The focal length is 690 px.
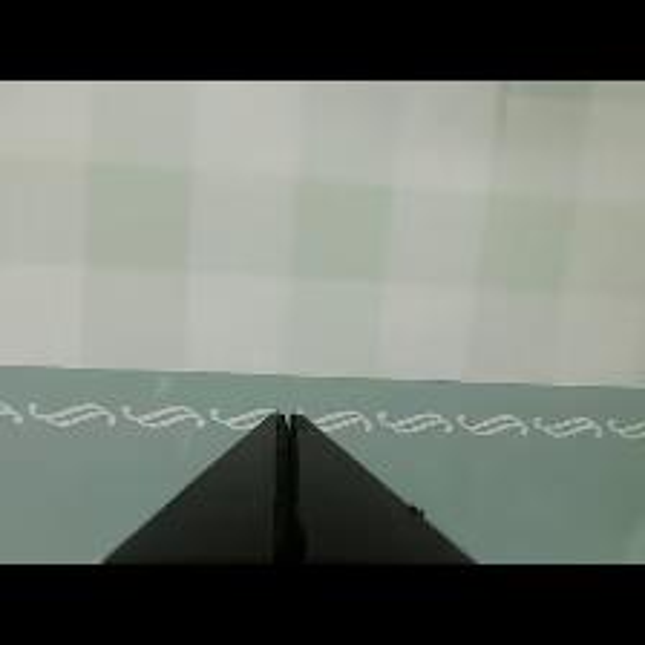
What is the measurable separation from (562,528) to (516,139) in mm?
172

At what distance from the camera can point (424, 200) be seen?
28.0 cm

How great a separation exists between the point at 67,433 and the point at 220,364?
6.6cm

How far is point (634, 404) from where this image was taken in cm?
30.7

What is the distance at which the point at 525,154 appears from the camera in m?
0.283

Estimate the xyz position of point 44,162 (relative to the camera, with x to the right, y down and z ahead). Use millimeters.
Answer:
(-95, -64, 257)

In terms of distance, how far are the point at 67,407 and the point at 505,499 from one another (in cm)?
19.0

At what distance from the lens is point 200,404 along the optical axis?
279 mm

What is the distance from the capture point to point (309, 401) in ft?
0.935

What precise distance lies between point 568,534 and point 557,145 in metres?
0.171

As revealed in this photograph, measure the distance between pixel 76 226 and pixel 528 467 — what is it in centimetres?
21.4

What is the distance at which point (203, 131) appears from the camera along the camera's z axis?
0.864 ft

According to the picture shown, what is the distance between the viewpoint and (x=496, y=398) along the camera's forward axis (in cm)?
29.7

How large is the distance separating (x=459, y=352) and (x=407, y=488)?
0.062 meters

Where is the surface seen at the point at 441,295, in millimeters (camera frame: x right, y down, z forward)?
(59, -16, 287)

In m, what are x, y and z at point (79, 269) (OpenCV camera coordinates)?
(-0.085, -0.025, 0.265)

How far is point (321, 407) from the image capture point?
0.286 m

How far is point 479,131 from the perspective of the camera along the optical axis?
0.914 feet
